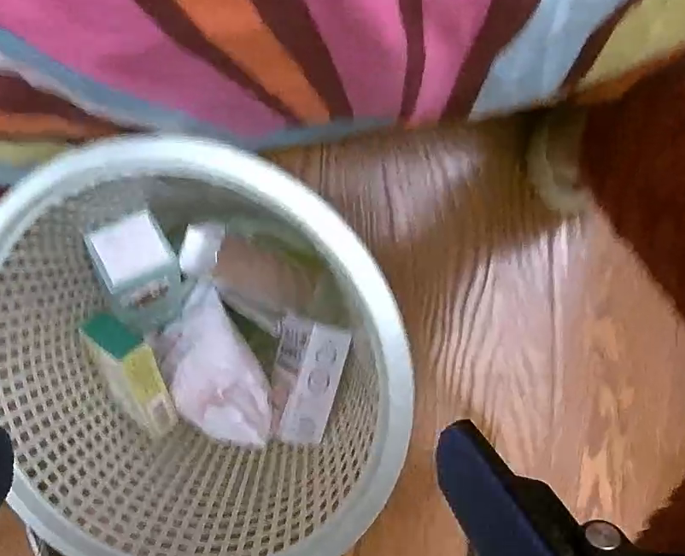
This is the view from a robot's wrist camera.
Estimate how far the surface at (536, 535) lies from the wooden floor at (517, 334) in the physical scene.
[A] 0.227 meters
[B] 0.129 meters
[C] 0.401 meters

C

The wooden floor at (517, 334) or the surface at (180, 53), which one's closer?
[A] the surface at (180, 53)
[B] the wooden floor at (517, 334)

A

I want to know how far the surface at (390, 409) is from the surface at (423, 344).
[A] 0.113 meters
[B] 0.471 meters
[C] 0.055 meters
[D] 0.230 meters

D

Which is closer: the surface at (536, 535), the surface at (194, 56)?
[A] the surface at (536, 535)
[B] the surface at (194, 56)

A

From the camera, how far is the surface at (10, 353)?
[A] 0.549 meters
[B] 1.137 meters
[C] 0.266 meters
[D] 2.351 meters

C

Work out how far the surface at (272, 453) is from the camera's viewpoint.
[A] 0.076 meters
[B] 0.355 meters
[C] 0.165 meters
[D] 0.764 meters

B

